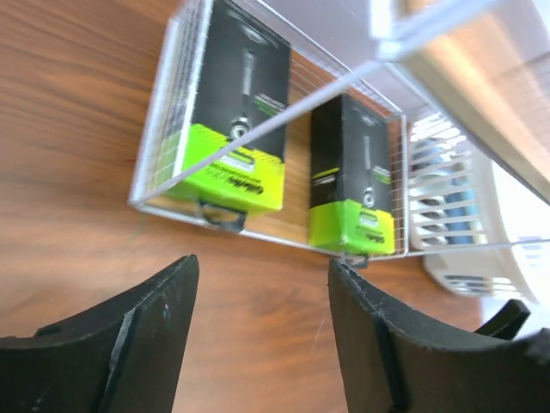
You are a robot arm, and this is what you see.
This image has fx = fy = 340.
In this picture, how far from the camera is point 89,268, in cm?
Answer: Around 24.4 cm
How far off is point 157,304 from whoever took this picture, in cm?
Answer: Around 9.9 cm
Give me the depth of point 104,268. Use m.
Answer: Around 0.251 m
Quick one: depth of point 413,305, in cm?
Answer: Around 54.4 cm
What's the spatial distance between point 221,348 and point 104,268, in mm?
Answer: Around 125 mm
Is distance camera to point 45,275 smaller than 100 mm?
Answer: No
